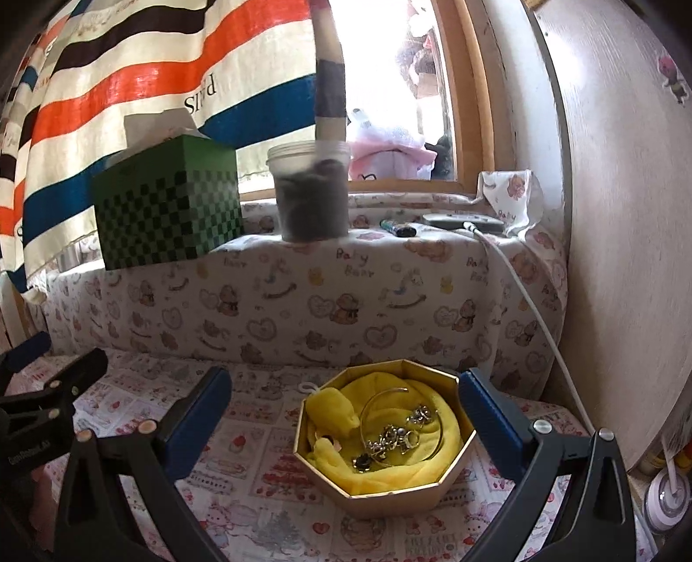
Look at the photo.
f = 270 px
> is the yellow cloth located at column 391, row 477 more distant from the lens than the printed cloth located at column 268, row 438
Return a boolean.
False
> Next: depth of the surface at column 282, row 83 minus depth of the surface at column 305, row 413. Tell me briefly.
Close to 6.0 centimetres.
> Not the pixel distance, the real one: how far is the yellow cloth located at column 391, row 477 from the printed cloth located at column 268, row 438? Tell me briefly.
Best guess: 11.6 centimetres.
